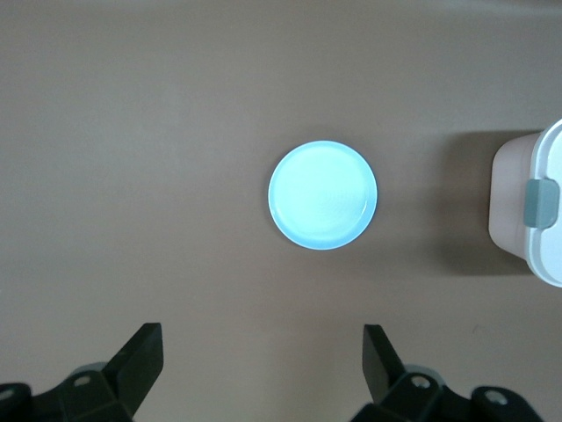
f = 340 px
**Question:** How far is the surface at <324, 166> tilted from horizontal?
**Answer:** 3°

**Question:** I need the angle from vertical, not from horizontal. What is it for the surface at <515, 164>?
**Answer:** 8°

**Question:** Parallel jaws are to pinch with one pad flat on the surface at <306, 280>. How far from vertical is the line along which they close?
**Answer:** 0°

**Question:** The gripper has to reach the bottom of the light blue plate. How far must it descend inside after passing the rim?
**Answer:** 0.013 m

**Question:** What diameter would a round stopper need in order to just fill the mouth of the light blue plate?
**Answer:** 0.174 m

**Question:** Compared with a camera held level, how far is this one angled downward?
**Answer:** 83°

